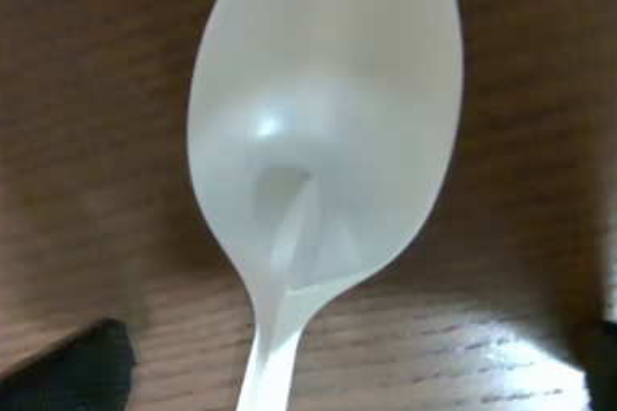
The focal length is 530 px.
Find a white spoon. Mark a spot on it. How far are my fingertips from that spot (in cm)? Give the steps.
Where the fingertips would meet: at (346, 348), depth: about 9.5 cm
White spoon: at (327, 88), depth: about 8.1 cm
Forward = object depth - fingertip depth = 8.1 - 9.5 = -1.4 cm
Right of the fingertips: about -0.3 cm
Down from the fingertips: about -4.5 cm
Distance = sqrt(forward^2 + right^2 + down^2) = sqrt((-1.4)^2 + (-0.3)^2 + (-4.5)^2) = 4.7 cm
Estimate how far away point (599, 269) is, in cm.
9.0
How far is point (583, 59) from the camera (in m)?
0.078
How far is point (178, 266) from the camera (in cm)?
9.6
